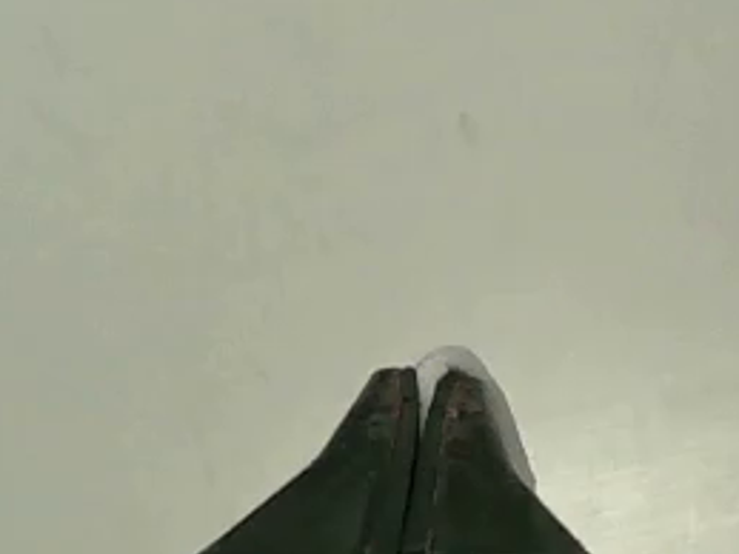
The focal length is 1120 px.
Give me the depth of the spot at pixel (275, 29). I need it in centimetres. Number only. 52.1
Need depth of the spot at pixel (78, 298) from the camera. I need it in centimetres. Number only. 48.7
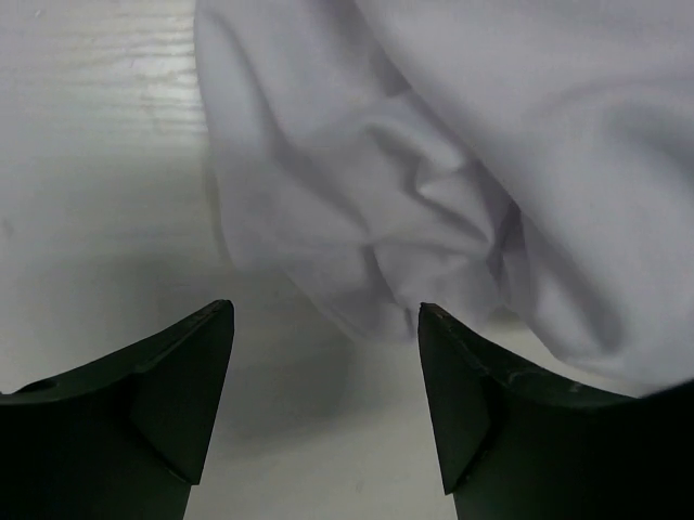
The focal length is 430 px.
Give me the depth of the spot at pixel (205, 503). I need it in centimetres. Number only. 19.8
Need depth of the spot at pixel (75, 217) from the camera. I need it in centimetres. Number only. 15.4
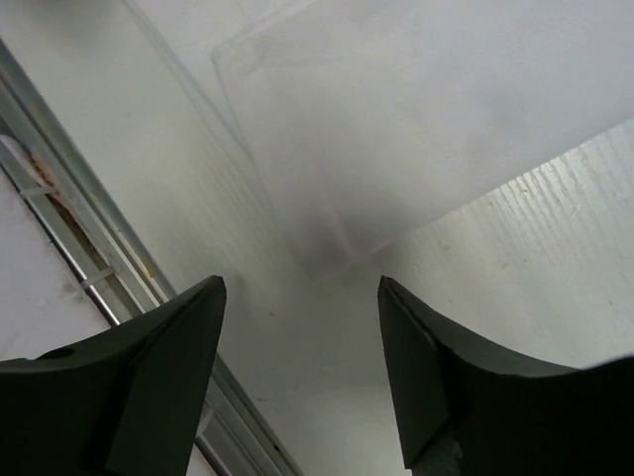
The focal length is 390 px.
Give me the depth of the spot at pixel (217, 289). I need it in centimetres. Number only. 13.9
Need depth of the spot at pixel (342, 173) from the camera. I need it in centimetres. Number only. 15.8
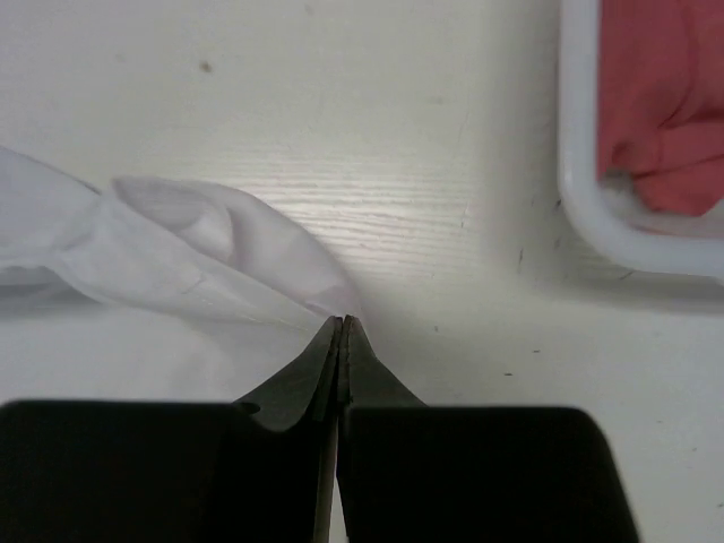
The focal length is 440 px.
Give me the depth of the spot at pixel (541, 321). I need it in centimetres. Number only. 26.8
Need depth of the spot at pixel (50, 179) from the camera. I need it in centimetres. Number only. 27.5
